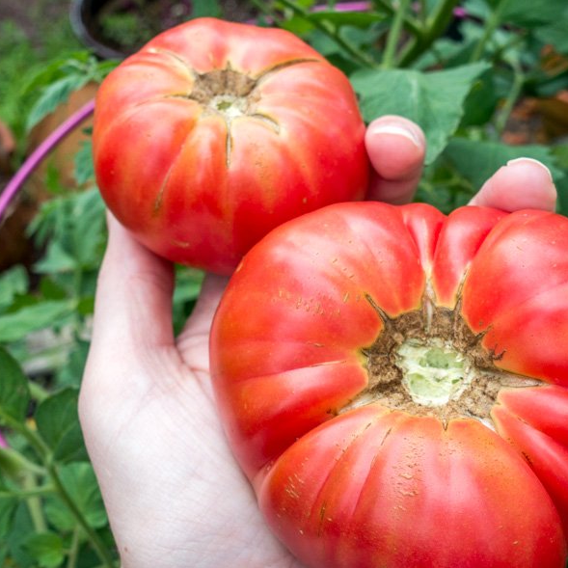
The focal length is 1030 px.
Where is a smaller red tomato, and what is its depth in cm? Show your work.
Location: (225, 139)
Edge pixels: (95, 167), (359, 112)
Size in the image = √((359 - 95)² + (167 - 112)²) = 270 px
True size ≈ 7.7 cm
Depth = focal length × true size / size in the image = 1030 × 7.7 / 270 = 29.4 cm
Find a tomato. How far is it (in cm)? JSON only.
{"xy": [440, 400], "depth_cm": 25.3}
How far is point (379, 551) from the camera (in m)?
0.241
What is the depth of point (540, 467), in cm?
24.6
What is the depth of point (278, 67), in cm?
30.7
